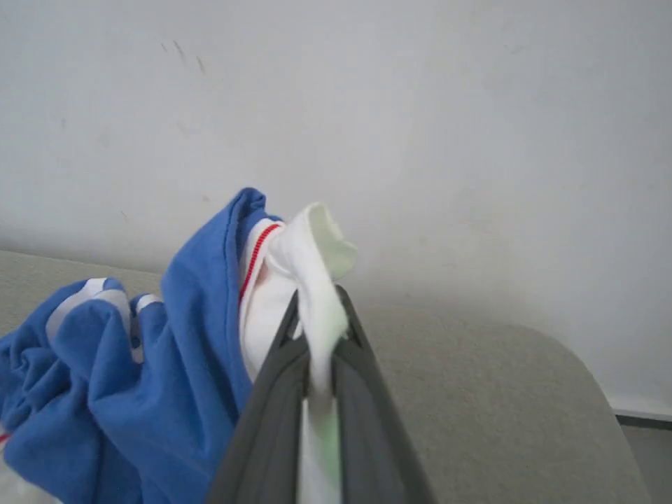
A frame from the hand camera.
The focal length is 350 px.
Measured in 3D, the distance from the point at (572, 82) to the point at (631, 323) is 313mm.
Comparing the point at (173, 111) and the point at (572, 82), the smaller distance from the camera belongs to the point at (572, 82).
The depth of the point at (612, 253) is 357mm.
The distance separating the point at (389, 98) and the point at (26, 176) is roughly 456mm.
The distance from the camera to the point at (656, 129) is 276mm.
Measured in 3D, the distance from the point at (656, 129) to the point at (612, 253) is 130mm.
